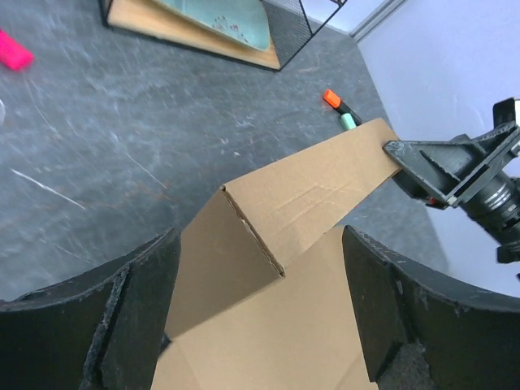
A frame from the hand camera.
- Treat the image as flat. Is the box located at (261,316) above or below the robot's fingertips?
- The box located at (261,316) appears below the robot's fingertips in the image.
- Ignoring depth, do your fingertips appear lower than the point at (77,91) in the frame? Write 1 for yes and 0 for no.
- 1.
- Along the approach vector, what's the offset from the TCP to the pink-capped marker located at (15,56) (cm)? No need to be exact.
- Roughly 22 centimetres.
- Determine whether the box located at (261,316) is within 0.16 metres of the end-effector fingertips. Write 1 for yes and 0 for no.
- 0
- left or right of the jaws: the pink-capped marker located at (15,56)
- Left, no doubt.
